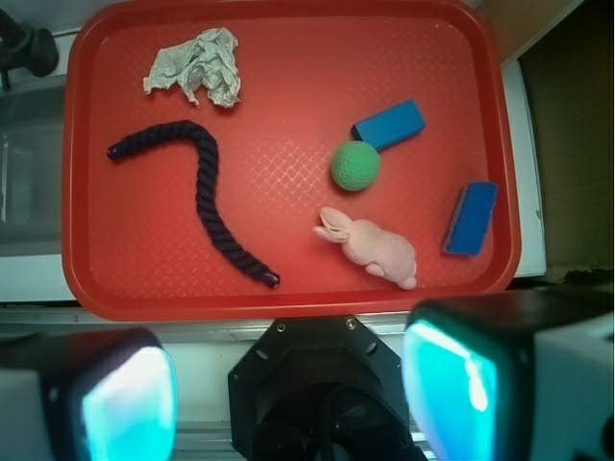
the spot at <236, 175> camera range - 28.4 centimeters
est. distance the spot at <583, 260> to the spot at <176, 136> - 37.7 centimeters
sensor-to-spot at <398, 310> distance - 27.4 centimeters
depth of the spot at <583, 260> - 25.7 centimeters
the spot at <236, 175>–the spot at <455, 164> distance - 20.0 centimeters
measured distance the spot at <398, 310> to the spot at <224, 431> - 18.7 centimeters
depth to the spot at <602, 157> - 22.9 centimeters
